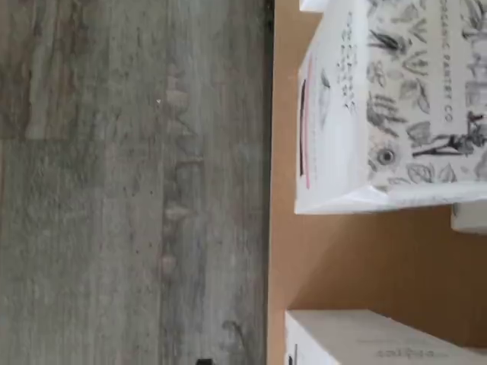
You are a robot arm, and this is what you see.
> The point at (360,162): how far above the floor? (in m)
0.243 m
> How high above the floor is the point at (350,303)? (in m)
0.074 m
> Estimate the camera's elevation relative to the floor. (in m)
0.431 m
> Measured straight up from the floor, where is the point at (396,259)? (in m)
0.077 m
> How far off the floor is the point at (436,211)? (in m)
0.080 m
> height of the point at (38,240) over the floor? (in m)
0.000 m
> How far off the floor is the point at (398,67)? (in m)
0.254 m
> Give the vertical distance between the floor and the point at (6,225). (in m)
0.000 m
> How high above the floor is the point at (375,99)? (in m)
0.253 m
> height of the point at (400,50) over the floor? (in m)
0.254 m
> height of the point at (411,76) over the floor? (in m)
0.255 m
